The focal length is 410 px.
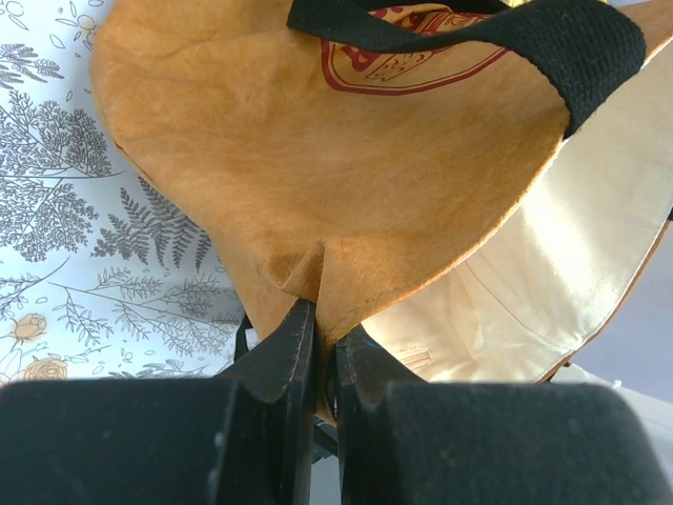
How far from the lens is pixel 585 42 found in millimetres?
119

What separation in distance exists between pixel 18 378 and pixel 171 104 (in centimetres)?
22.0

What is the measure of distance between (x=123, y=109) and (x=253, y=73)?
3.34 inches

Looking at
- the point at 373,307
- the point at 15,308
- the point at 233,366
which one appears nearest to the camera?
the point at 233,366

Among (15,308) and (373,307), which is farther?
(15,308)

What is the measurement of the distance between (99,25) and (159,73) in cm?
5.4

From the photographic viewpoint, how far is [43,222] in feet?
0.901

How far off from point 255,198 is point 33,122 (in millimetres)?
178

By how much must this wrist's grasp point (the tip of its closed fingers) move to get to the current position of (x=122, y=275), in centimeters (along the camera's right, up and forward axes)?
(-15.6, 0.4, 16.5)

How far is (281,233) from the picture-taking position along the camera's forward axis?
6.40 inches

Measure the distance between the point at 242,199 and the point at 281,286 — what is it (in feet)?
0.214

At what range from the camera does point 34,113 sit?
0.257 m

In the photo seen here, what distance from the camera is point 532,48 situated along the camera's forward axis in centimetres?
12.0

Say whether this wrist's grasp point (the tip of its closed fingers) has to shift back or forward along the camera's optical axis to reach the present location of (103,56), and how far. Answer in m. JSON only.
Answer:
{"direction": "forward", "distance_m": 0.103}

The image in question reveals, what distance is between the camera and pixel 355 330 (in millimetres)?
107

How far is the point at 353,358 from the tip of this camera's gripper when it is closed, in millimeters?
61

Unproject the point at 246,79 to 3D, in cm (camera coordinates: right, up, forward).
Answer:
(-5.4, 11.7, 27.1)

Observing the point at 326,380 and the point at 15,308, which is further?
the point at 15,308

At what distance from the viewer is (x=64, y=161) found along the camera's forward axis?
0.274 meters

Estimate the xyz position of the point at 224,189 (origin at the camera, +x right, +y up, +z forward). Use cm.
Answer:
(-4.8, 3.1, 19.2)

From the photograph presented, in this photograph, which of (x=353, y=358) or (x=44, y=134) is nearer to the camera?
(x=353, y=358)

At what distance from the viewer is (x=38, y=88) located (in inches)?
10.08

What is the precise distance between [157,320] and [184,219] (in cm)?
8.7

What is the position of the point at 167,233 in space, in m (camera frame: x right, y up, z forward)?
(-0.128, 0.019, 0.328)

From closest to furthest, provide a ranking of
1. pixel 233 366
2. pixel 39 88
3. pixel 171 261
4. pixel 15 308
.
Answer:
pixel 233 366, pixel 39 88, pixel 15 308, pixel 171 261

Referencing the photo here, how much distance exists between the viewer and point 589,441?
0.030 metres

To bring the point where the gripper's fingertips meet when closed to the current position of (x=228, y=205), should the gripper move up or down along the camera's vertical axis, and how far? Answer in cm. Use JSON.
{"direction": "up", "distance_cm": 4.0}
